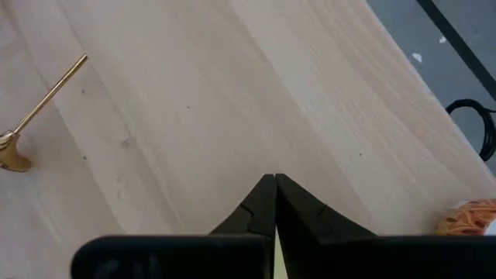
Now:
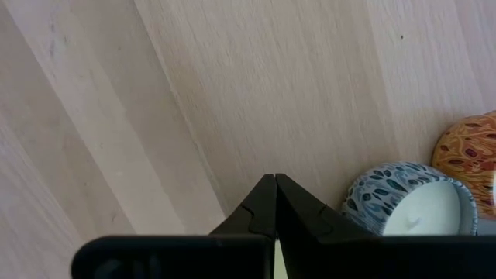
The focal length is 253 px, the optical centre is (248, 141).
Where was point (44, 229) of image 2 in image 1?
out of view
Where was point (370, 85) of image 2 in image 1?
[344, 199]
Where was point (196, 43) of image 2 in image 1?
[198, 200]
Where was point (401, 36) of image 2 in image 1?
[360, 154]
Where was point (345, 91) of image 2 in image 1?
hidden
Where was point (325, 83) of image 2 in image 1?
hidden
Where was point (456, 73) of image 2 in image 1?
[425, 169]
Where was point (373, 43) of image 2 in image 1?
[336, 165]
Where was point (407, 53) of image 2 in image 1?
[370, 165]
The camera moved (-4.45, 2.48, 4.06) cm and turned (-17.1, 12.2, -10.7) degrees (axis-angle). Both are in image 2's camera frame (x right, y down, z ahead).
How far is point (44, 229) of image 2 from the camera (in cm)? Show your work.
Same point in image 1: out of view, so can't triangulate
Depth ≈ 24.7 cm
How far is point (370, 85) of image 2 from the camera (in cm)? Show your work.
Same point in image 1: (344, 199)
Lens distortion: small
With the camera's turn undone = (344, 199) rotated by (17.1, -12.2, 10.7) degrees = (280, 132)
Disparity in x = 280 - 370 = -90 px
Pixels from centre = 280 - 248 = 32 px
Depth = (focal length × move right - pixels from centre × move ahead) / disparity = (253 × (-4.45) - 32 × 4.06) / (-90) = (-1125.85 - 129.92) / (-90) = -1255.77 / (-90) = 14.0 cm
